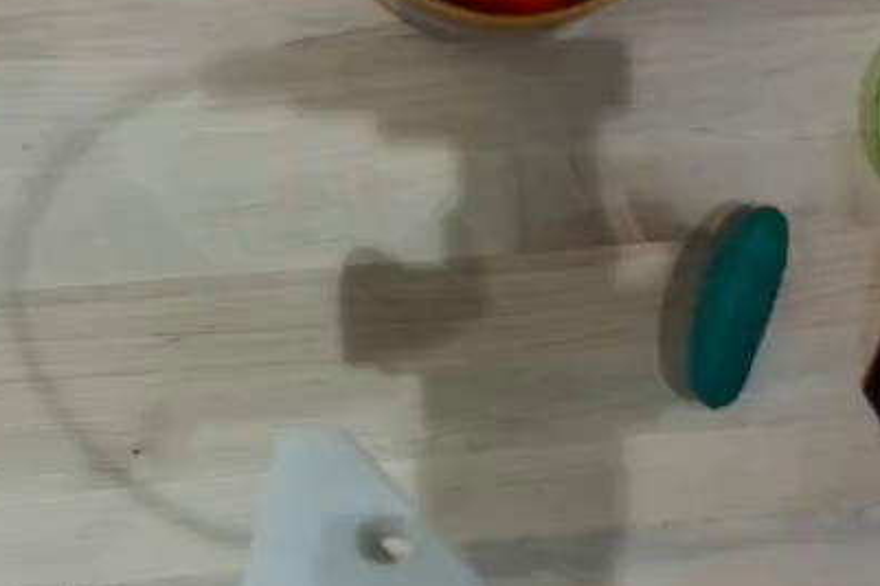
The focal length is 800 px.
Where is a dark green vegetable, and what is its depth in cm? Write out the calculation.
Location: (736, 303)
Edges: (704, 403), (764, 208)
Apparent size = √((764 - 704)² + (403 - 208)²) = 204 px
Real size ≈ 8.9 cm
Depth = focal length × real size / apparent size = 800 × 8.9 / 204 = 34.9 cm
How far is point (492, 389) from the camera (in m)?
0.366
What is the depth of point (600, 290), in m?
0.367
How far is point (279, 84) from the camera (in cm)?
34.6
